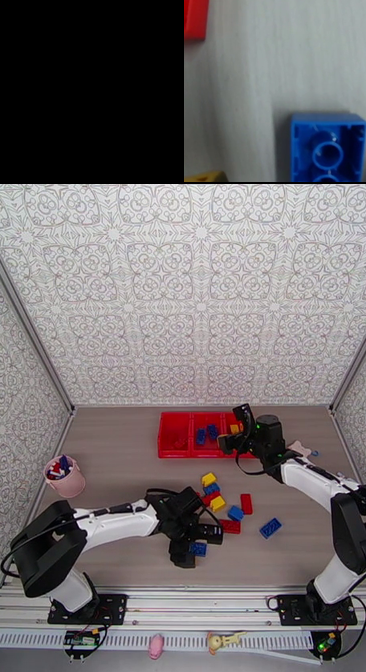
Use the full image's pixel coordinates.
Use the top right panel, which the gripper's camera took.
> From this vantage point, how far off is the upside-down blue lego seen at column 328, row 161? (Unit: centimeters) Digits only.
8.4
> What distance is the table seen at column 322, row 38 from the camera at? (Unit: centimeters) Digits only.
9.9
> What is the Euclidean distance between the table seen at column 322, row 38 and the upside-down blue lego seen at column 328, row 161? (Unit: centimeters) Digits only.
5.8
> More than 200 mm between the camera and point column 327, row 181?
no
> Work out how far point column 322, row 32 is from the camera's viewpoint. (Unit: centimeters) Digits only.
9.9
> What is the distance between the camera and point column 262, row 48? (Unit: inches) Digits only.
4.1
